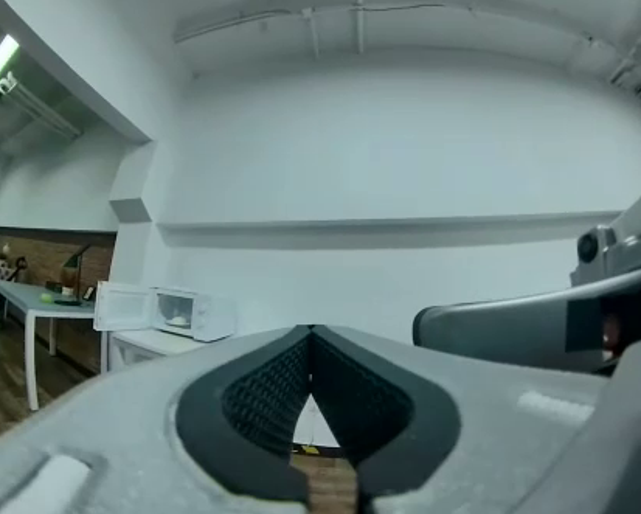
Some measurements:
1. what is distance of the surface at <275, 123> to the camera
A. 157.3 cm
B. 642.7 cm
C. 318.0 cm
A. 157.3 cm
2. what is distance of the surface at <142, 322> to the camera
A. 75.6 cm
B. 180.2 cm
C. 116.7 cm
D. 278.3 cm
C. 116.7 cm
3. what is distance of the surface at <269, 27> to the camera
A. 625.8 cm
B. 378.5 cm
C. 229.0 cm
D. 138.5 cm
D. 138.5 cm
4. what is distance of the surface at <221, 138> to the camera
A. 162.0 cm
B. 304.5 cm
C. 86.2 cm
A. 162.0 cm
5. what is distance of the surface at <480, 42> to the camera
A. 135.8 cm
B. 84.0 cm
A. 135.8 cm
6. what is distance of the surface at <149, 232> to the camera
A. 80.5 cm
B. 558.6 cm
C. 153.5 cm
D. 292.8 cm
C. 153.5 cm
